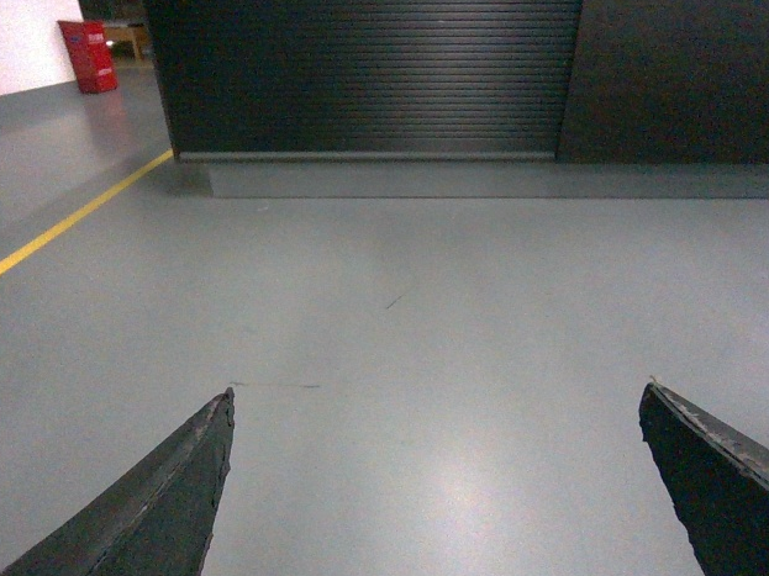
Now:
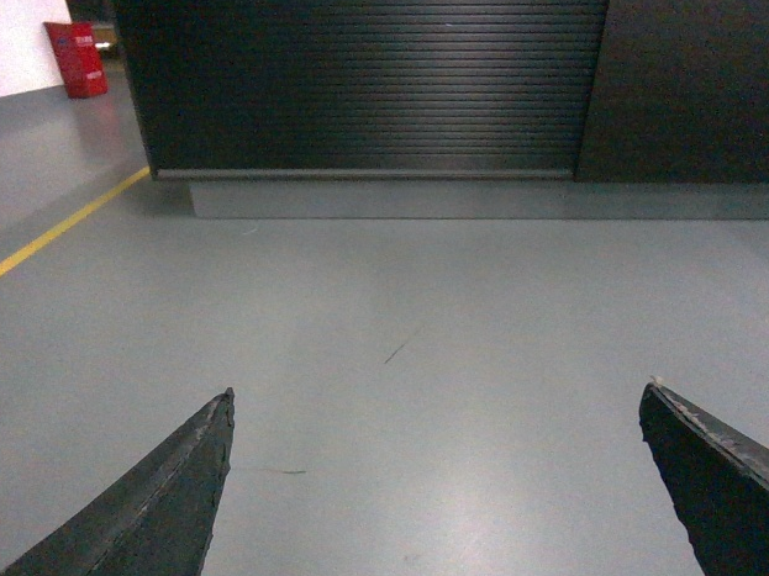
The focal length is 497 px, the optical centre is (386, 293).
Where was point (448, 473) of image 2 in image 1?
[438, 389]
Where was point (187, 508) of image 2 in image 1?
on the gripper
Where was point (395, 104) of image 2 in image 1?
[395, 92]
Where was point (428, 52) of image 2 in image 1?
[425, 45]
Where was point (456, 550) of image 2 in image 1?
[442, 441]
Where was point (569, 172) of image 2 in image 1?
[551, 154]
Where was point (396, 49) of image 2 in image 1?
[396, 43]
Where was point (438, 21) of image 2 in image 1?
[434, 18]
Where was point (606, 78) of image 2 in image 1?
[583, 68]
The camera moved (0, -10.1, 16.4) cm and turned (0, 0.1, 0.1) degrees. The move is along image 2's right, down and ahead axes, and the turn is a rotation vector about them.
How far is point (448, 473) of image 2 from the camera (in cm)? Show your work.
Same point in image 1: (438, 389)
Lens distortion: small
Corrected for the turn = (438, 389) rotated by (0, -0.1, -0.1) degrees = (437, 389)
Disparity in y = 389 - 473 = -84 px
Pixels from centre = 389 - 293 = 96 px
Depth = (focal length × move down - pixels from centre × move ahead) / disparity = (497 × (-10.1) - 96 × 16.4) / (-84) = (-5019.7 - 1574.4) / (-84) = -6594.1 / (-84) = 78.5 cm
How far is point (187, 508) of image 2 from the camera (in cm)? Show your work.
Same point in image 1: it moves with the camera, so can't triangulate
Depth by eye ≈ 8.0 cm
